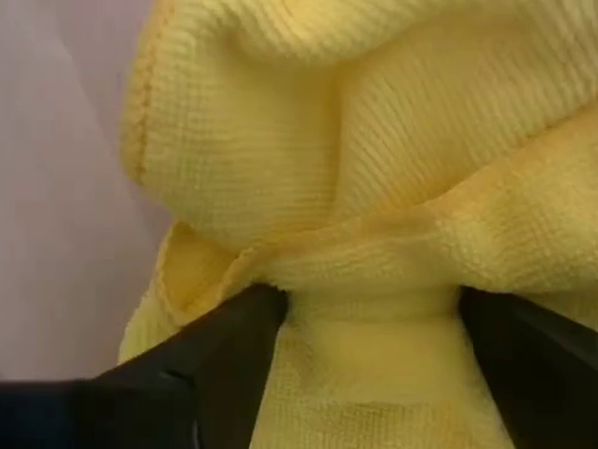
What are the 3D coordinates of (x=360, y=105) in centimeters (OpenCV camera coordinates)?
(1.3, -2.5, 8.4)

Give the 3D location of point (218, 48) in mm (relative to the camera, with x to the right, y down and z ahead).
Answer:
(-15, -34, 79)

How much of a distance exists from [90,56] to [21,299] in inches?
2.03

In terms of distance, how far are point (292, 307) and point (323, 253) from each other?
0.76 inches

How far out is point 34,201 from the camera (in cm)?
8.7

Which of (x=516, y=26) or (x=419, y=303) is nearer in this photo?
(x=516, y=26)

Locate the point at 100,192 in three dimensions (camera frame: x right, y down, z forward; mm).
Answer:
(-41, -7, 88)

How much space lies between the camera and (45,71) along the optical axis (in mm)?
85

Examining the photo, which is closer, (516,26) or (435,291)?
(516,26)

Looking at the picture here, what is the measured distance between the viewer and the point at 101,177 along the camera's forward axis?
0.287 ft

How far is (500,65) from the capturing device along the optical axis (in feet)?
0.244

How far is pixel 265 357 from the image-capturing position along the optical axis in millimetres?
94

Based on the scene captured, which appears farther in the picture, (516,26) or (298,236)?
(298,236)

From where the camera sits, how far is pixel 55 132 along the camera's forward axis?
86 mm

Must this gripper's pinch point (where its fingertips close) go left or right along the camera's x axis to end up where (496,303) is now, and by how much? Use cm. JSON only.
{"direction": "right", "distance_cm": 2.3}

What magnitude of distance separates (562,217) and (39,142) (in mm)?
104

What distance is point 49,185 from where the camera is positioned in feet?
0.285

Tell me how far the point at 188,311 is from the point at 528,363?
7.1 cm

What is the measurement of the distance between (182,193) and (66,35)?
0.126 ft

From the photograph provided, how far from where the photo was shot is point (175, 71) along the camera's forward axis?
0.255 feet

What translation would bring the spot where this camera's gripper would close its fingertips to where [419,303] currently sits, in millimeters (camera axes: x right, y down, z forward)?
(8, 0, -12)

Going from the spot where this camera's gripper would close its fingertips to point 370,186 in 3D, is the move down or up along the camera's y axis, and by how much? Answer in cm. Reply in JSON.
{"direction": "up", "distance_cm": 2.7}

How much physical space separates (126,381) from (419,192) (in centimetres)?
6.4

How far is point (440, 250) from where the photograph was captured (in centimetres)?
7.9

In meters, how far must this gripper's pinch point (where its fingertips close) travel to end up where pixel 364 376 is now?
0.021
